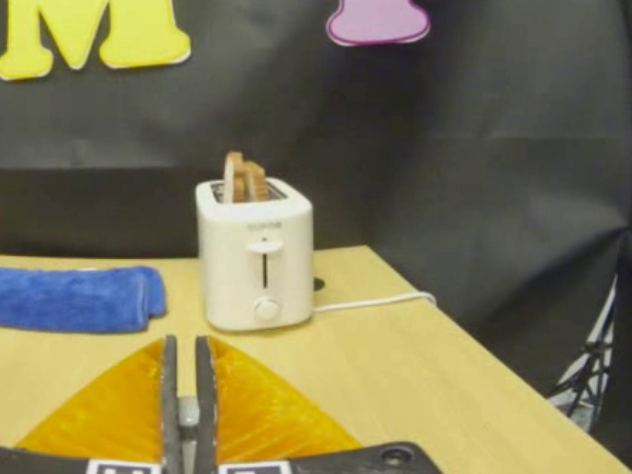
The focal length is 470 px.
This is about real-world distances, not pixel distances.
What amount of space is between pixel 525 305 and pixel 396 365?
0.418 meters

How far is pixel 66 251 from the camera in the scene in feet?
2.476

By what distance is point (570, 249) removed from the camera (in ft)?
2.352

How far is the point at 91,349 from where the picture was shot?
46.5 centimetres

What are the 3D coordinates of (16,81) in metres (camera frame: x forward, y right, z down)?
(0.636, -0.498, -0.295)

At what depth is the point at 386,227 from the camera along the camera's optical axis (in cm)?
76.3

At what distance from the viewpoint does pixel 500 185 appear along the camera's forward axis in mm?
703

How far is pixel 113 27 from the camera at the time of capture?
616 millimetres

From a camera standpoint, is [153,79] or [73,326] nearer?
[73,326]

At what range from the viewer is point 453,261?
751 millimetres

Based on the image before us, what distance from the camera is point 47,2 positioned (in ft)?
1.945

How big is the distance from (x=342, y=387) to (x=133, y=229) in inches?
19.50

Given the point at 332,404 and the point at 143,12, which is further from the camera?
the point at 143,12

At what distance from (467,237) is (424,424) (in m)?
0.440

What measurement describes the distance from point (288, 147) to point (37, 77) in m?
0.442

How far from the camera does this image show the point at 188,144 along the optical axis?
683 millimetres

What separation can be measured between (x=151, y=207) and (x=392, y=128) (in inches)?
15.95

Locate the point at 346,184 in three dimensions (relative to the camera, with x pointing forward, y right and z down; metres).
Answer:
(0.732, 0.050, -0.092)

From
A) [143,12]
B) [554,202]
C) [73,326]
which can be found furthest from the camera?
[554,202]

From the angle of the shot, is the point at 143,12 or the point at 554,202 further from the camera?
the point at 554,202

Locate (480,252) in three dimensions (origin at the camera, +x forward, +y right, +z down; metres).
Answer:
(0.741, 0.273, 0.036)

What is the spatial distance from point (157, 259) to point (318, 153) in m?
0.340

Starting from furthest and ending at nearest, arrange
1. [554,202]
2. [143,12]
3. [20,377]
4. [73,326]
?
[554,202] → [143,12] → [73,326] → [20,377]
